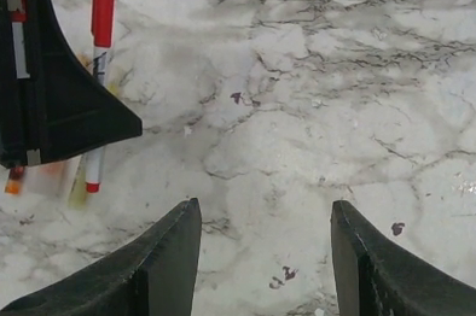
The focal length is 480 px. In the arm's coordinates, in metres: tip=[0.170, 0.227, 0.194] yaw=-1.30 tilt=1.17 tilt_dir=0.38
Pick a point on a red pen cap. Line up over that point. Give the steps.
Red pen cap: at (103, 6)
Going straight down, the gripper lands at: (344, 253)
Offset right in the picture ≈ -0.130 m
Offset up in the picture ≈ 0.148 m
Picture right, in the arm's axes = (cos(yaw), sin(yaw)) = (cos(-1.30), sin(-1.30)) = (0.267, -0.964)
Picture up, in the arm's axes = (-sin(yaw), cos(yaw)) = (0.964, 0.267)
Move = offset right × picture right + offset up × picture up = -0.130 × (0.267, -0.964) + 0.148 × (0.964, 0.267) = (0.108, 0.165) m
Target = tip + move = (0.170, 0.227) + (0.108, 0.165) = (0.278, 0.392) m
Distance to move = √(0.108² + 0.165²) = 0.197 m
Lined up before the move (within 0.02 m)? 0.197 ≥ 0.02, so no
